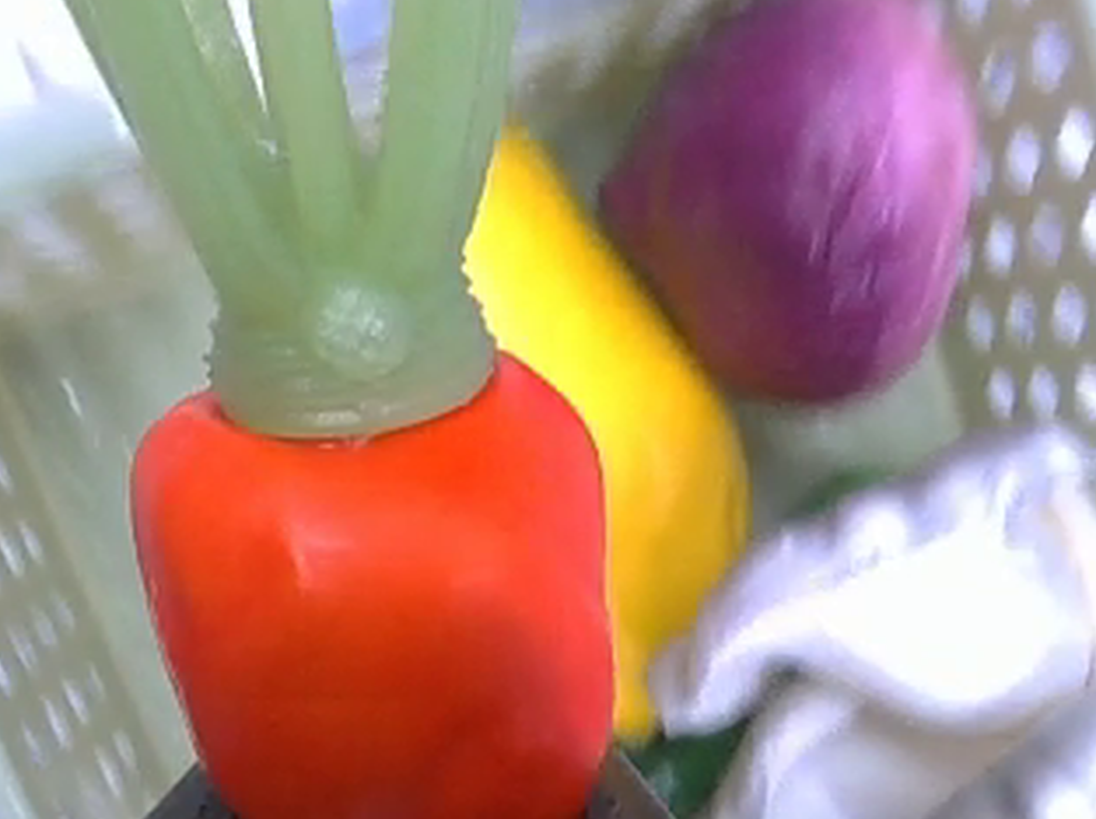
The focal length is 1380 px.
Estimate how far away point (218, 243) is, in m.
0.092
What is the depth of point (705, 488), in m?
0.250
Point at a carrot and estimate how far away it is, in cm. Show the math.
Pixel: (369, 516)
Edges: (149, 595), (605, 547)
Size in the image = sqrt((605 - 149)^2 + (595 - 547)^2) = 459 px
Actual size: about 3.5 cm
Depth = focal length * actual size / size in the image = 1380 * 3.5 / 459 = 10.5 cm
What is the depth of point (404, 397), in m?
0.098
